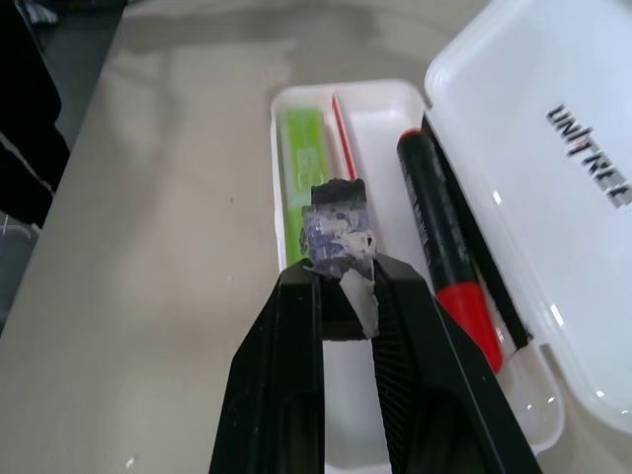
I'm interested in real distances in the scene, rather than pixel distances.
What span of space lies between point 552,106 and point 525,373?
10.9 centimetres

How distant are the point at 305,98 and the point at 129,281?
14.1 centimetres

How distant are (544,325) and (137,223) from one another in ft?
0.63

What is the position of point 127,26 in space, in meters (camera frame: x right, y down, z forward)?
(-0.155, -0.178, 0.327)

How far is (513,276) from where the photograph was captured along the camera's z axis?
0.16 meters

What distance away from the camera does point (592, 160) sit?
0.463 feet

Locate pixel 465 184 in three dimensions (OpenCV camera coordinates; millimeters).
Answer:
(73, -25, 184)

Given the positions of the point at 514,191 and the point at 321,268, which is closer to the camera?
the point at 321,268

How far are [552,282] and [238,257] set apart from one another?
0.13 meters

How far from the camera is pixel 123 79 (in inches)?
11.08

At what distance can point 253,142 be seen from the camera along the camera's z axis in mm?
233

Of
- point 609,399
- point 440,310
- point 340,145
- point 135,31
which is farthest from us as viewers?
point 135,31

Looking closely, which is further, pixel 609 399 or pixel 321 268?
pixel 609 399

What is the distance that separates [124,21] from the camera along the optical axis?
331mm

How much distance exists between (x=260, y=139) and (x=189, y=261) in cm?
8.8

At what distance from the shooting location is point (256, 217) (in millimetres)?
202

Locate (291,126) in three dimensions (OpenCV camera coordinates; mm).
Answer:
(-11, -63, 223)

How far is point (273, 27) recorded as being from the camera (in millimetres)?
314

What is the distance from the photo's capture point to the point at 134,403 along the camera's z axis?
0.492 feet

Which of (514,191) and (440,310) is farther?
(514,191)

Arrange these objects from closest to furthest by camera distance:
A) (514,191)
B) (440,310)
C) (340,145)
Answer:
(440,310), (514,191), (340,145)

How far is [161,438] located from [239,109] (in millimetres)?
193

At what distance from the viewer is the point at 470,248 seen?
0.546ft
